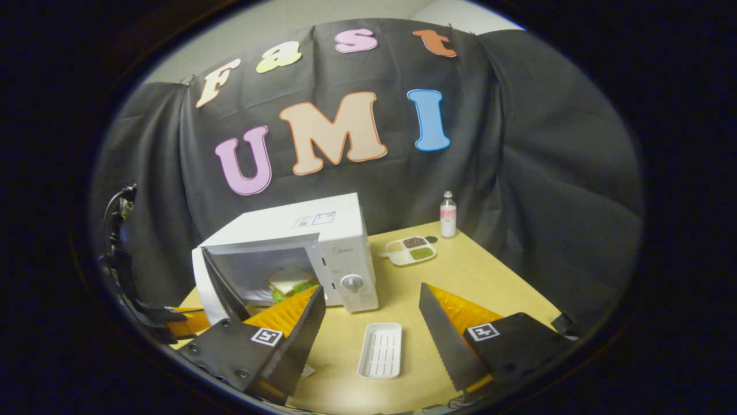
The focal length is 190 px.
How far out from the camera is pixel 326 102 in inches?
22.54

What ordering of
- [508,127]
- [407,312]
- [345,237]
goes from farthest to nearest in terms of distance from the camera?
[508,127] → [407,312] → [345,237]

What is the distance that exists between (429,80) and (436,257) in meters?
0.802

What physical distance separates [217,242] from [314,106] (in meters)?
0.611

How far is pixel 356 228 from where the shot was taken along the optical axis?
0.326m

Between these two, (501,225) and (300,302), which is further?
(501,225)

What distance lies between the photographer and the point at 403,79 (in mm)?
557

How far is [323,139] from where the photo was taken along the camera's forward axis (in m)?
0.628

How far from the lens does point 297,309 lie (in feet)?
0.323

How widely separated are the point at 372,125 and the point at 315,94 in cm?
27.2

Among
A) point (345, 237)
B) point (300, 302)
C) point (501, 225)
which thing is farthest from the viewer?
point (501, 225)

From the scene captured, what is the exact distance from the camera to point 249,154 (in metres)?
0.614

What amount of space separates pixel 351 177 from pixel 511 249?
36.06 inches

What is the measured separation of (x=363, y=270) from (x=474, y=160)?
728 mm

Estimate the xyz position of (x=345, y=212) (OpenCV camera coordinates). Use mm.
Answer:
(-52, 2, 408)

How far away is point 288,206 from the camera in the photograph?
1.787 ft

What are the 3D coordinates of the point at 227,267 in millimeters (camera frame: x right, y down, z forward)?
(-398, 174, 381)

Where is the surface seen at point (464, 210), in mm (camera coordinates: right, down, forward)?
(452, -9, 798)

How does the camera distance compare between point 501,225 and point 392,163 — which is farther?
point 501,225

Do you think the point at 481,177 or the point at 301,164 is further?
the point at 481,177

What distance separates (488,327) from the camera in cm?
6.0

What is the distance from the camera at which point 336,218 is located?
0.383 m

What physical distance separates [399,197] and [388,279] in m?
0.382
